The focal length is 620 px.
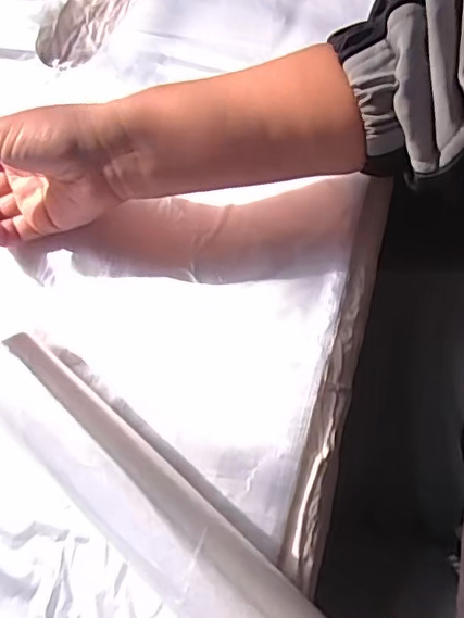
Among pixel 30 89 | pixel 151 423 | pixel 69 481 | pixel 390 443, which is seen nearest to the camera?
pixel 69 481

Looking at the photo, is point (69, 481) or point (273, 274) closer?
point (69, 481)

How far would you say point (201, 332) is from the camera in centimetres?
35.6

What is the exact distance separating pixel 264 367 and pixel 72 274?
0.416 feet

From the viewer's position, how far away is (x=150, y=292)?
36.5 cm

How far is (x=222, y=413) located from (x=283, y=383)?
0.04m

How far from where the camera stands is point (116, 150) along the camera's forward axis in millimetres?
315

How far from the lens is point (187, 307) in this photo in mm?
360

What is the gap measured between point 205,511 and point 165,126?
185mm

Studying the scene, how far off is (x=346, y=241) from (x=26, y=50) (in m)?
0.27

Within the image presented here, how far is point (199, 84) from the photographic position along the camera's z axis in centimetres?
31.4

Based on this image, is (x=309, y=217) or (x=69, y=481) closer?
(x=69, y=481)

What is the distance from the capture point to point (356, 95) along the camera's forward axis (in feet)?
0.95

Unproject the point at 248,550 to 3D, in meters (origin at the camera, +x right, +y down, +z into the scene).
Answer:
(0.008, 0.101, 0.291)

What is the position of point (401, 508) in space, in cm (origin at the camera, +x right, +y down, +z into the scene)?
(11.8, 13.3, 45.4)

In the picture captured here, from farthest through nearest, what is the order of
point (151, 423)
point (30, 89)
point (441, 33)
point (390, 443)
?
point (390, 443)
point (30, 89)
point (151, 423)
point (441, 33)

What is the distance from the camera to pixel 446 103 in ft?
0.90

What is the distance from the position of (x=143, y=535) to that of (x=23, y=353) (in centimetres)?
10.2

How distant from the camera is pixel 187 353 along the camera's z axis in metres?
0.35

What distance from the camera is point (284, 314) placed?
0.35m

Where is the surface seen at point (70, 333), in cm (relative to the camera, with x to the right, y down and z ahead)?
(-9.0, 1.1, 35.9)

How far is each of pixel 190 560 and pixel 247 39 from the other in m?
0.34
